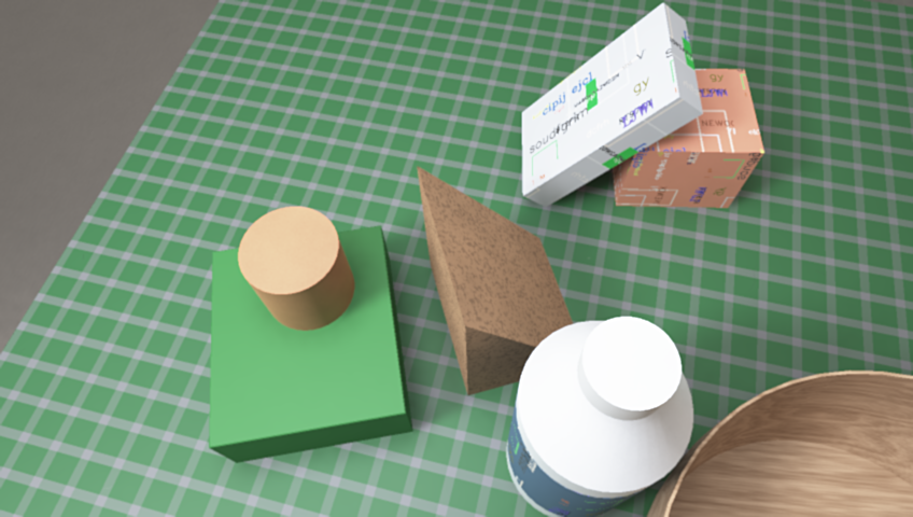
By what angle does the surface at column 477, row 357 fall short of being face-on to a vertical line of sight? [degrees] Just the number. 90
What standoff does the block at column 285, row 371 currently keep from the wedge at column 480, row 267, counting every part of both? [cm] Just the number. 2.4
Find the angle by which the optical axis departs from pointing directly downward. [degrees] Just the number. 28
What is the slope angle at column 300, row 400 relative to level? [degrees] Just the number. 0
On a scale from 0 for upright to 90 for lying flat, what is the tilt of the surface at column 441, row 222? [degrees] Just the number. 35
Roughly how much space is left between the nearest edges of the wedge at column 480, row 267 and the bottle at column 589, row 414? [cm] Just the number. 1.1
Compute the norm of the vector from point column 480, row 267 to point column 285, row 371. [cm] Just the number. 11.0
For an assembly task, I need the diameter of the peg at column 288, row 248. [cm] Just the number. 4.6
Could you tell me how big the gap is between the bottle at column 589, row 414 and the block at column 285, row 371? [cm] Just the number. 5.0
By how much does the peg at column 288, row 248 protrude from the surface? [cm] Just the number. 4.4
